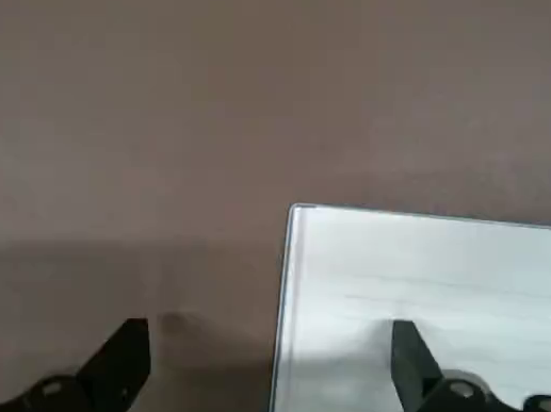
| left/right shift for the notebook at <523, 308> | 3.5 in to the right |
